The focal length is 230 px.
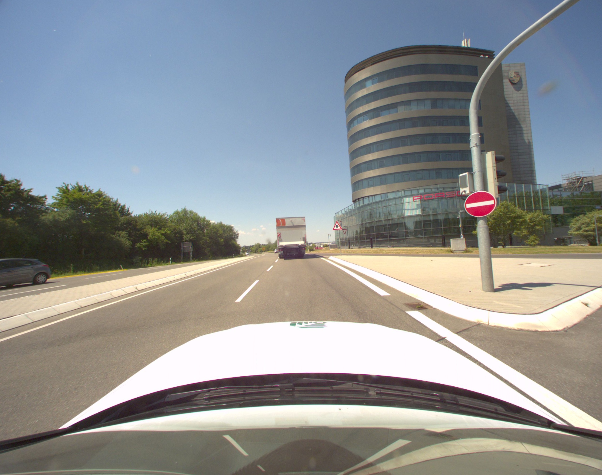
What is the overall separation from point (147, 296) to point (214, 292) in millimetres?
2063

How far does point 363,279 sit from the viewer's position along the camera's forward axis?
26.7 feet

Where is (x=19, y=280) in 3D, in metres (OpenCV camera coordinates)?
(-14.23, 2.19, 11.23)

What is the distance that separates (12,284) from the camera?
10.9 m

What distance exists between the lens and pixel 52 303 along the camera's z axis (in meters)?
5.80

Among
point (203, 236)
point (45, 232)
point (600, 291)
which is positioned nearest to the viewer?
point (600, 291)

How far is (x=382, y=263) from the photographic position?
470 inches

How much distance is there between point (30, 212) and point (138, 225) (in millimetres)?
12548

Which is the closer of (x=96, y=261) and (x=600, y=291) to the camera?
(x=600, y=291)

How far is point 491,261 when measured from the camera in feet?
38.0

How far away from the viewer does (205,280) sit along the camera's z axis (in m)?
9.55

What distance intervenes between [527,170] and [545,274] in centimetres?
6155

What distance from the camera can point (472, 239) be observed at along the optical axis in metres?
33.4

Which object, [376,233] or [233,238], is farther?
[233,238]

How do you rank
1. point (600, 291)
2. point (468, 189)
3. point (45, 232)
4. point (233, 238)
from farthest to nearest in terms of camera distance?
point (233, 238) > point (468, 189) > point (45, 232) > point (600, 291)

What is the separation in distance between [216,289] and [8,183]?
107 feet

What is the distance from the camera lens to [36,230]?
2428cm

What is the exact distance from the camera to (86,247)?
30.6 metres

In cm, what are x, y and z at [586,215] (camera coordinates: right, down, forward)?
(4446, -324, 3559)

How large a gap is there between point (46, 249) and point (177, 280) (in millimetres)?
28766

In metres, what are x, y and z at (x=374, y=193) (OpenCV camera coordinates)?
(14.38, -8.79, 46.62)

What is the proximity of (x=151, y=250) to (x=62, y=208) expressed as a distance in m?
12.9

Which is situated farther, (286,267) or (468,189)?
(468,189)
